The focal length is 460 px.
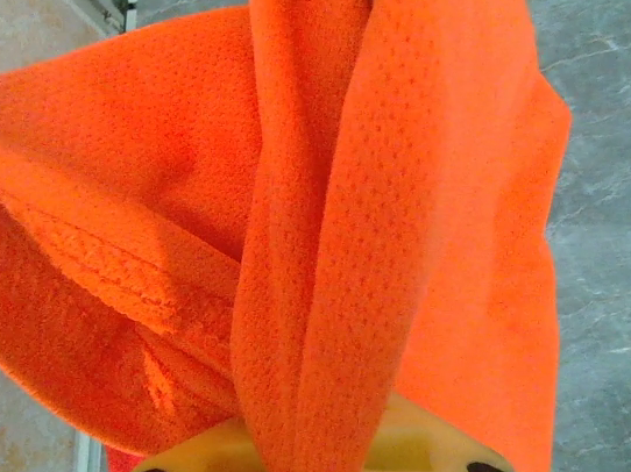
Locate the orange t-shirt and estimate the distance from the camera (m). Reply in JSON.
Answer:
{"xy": [411, 194], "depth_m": 0.059}

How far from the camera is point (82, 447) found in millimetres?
356

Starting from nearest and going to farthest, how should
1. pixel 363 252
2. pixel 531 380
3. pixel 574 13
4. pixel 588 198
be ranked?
pixel 363 252
pixel 531 380
pixel 588 198
pixel 574 13

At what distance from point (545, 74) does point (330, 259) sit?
13.24 inches

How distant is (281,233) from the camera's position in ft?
0.232

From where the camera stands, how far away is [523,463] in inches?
6.28

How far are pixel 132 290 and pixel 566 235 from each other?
30.3 cm

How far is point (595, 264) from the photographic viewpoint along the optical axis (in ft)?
0.997

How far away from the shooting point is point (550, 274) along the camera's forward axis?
0.172 meters

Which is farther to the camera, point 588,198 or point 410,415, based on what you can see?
point 588,198

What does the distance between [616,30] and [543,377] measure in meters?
0.286

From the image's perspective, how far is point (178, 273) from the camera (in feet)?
0.292

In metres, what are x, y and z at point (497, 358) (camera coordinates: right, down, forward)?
(0.061, 0.041, 0.152)

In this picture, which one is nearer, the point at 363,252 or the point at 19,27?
the point at 363,252

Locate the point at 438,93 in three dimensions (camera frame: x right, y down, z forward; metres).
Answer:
(0.016, -0.019, 0.060)

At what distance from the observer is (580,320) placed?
30.0 cm

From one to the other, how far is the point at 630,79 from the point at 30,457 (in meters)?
0.519

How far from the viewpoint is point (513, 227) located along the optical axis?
0.161 metres
